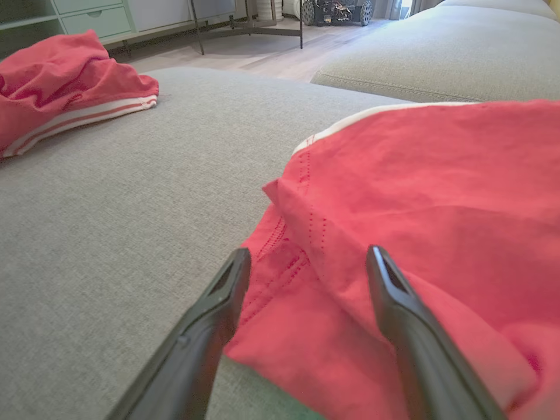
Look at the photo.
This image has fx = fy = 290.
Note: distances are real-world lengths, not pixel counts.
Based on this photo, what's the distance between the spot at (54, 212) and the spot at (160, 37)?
283.3 cm
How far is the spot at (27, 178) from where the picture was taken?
25.4 cm
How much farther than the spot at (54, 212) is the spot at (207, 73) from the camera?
25.6 cm
